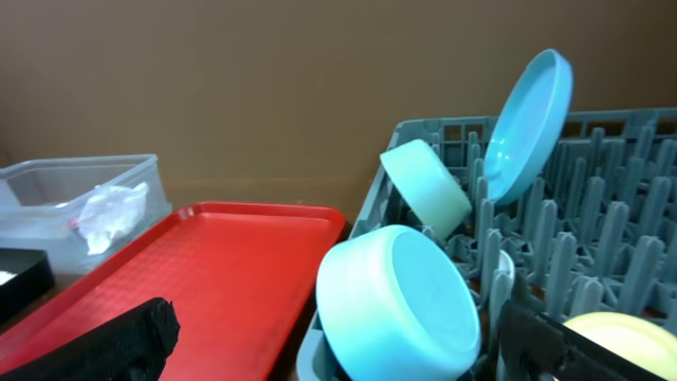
What's the approach distance from the fingertips to the blue bowl at [397, 302]? Answer in a sentence.
=> It's 7.2 cm.
Work out how far left or right the blue bowl at [397, 302] is from the claw. Answer in a sentence.
=> It's 3.3 cm to the right.
